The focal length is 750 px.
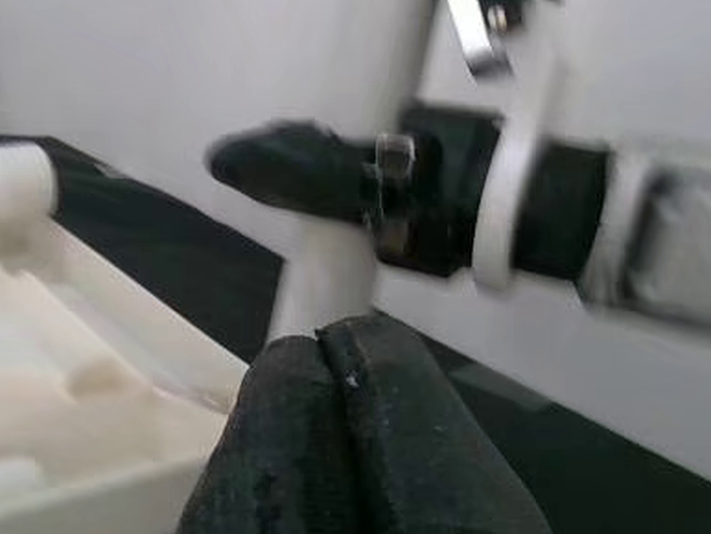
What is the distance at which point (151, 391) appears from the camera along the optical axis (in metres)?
0.299

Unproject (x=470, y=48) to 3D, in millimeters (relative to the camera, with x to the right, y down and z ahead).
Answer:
(38, -72, 256)

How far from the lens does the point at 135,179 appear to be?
79.1cm

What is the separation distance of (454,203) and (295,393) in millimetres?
198

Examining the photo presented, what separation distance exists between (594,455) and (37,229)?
0.369 m

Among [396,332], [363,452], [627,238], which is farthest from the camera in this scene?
[627,238]

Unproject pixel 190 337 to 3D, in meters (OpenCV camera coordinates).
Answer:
(-0.085, 0.037, 0.385)

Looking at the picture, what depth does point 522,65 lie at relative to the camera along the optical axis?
0.885 ft

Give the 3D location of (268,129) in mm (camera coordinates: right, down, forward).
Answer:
(-32, -50, 273)

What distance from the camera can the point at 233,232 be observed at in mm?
689

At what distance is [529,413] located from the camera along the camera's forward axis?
485 mm

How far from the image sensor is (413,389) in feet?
0.248

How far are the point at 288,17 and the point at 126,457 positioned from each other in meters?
0.446

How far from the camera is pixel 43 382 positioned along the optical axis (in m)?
0.297

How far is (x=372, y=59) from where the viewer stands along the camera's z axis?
0.585 metres

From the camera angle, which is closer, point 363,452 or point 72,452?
point 363,452

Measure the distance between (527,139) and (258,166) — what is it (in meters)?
0.092

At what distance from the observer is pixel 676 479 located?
0.446 m

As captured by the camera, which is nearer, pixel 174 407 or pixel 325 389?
pixel 325 389

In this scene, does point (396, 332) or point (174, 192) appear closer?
point (396, 332)

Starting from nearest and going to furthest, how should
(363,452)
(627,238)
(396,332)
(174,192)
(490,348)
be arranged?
(363,452) → (396,332) → (627,238) → (490,348) → (174,192)

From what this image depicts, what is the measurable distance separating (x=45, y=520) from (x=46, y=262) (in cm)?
27.3

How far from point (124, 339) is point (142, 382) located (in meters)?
0.116
